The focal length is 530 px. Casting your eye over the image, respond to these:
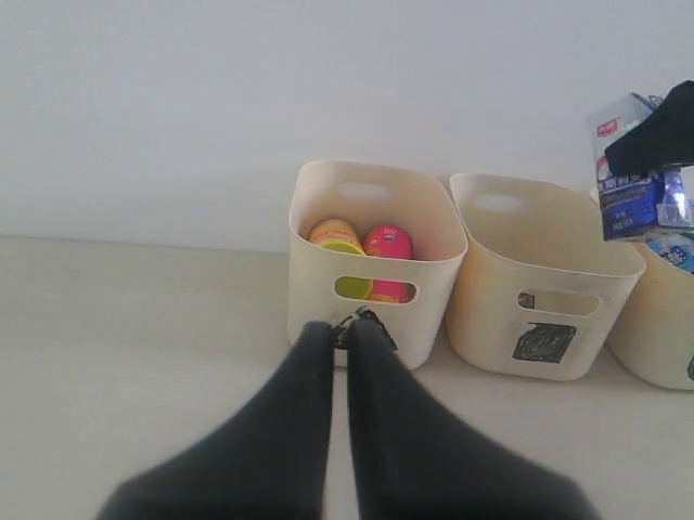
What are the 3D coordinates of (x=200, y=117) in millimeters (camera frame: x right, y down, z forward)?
(-174, -143, 644)

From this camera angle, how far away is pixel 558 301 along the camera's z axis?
0.527 metres

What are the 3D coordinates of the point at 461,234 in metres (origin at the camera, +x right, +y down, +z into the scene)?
(0.118, -0.002, 0.539)

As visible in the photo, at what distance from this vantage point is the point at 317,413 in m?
0.078

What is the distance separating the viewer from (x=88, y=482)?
408 millimetres

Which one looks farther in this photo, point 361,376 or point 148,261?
point 148,261

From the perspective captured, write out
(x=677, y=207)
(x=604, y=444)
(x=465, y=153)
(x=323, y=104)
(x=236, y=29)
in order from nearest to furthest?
(x=677, y=207)
(x=604, y=444)
(x=236, y=29)
(x=323, y=104)
(x=465, y=153)

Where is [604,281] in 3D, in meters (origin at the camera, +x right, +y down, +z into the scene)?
(0.243, 0.042, 0.503)

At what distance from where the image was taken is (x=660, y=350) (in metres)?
0.567

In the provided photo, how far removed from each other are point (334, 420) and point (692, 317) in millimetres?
553

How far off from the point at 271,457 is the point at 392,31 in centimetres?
60.5

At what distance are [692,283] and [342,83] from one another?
0.423 m

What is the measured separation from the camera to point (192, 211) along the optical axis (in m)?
0.704

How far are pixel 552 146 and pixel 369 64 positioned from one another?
0.266 meters

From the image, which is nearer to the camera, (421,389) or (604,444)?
(421,389)

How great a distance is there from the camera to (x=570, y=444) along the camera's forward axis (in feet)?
1.652

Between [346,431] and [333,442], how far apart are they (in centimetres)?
1.5

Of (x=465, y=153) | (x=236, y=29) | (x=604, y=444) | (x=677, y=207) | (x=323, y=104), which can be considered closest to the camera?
(x=677, y=207)

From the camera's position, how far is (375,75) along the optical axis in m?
0.633

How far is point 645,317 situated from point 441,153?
300 mm

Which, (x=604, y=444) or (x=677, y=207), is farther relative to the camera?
(x=604, y=444)

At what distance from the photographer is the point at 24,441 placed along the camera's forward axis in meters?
0.432

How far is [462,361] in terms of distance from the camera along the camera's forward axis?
1.932 feet
